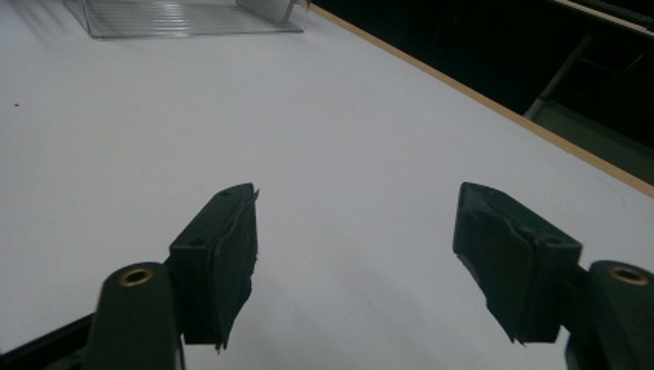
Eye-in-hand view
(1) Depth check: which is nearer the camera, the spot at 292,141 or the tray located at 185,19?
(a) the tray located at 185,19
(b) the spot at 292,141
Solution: b
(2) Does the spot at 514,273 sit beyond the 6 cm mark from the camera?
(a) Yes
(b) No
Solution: a
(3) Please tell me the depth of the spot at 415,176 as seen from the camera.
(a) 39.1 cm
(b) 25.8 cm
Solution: b
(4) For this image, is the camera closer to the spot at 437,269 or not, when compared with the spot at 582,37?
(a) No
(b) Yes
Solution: b
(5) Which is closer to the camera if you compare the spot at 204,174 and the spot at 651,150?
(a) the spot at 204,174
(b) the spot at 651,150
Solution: a
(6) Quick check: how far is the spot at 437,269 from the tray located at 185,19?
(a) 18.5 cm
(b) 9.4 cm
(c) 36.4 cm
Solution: c
